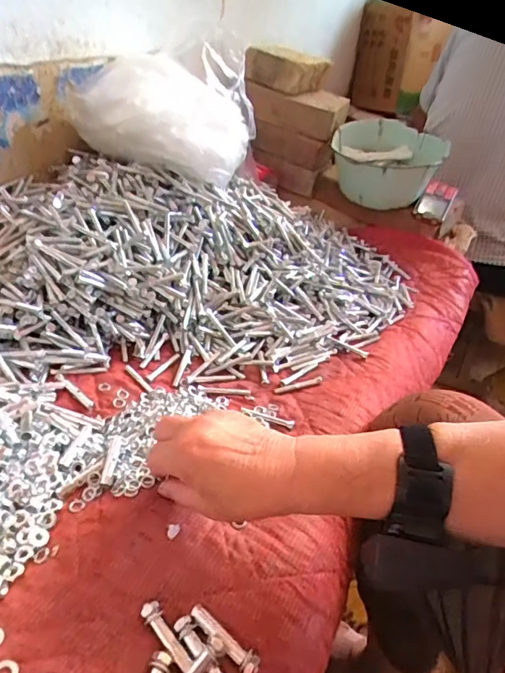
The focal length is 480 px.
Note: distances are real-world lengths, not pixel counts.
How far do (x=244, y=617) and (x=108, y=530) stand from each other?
0.399 ft

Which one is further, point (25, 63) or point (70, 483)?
point (25, 63)

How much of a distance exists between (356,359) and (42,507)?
1.244 ft

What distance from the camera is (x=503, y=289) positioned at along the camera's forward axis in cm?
98.7

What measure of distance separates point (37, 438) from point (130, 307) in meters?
0.183

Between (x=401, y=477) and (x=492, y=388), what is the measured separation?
0.930 meters

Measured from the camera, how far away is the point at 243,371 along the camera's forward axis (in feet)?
1.836

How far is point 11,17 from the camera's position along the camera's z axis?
53.3cm

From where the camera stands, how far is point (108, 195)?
0.579 metres

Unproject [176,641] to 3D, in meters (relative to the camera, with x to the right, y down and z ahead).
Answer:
(-0.052, 0.206, 0.325)

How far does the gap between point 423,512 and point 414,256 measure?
54.3 cm

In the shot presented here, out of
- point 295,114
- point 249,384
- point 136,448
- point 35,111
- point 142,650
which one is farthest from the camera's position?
point 295,114

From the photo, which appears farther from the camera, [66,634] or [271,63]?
[271,63]

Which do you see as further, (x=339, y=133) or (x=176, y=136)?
(x=339, y=133)

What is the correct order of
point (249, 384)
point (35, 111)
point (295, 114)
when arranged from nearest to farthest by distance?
1. point (249, 384)
2. point (35, 111)
3. point (295, 114)

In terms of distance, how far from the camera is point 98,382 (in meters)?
0.517

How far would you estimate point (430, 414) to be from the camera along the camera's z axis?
17.59 inches

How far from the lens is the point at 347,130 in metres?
0.838

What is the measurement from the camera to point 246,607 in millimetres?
348

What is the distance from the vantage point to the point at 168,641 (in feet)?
1.063

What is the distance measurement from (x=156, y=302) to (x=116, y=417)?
15.1cm

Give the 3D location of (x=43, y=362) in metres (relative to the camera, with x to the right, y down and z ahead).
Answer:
(-0.217, 0.027, 0.498)

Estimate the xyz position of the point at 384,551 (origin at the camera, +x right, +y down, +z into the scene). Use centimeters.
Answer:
(8.9, 14.6, 32.5)
